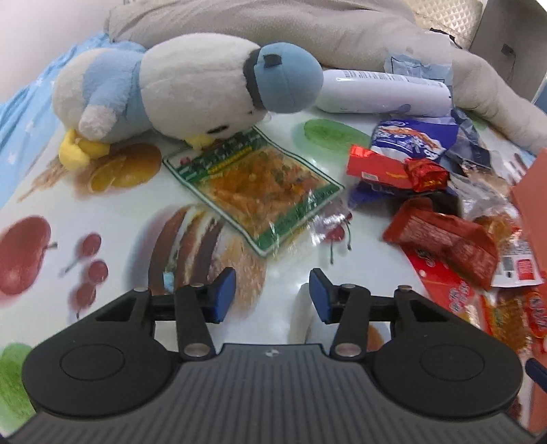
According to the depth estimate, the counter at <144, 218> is 0.188m from the camera.
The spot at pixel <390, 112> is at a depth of 0.307m.
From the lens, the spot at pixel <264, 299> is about 0.164m away.
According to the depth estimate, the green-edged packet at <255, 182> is 0.221m from the camera.
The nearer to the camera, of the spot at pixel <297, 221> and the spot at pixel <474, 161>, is the spot at pixel <297, 221>.
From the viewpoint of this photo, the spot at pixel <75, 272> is 0.149m away.
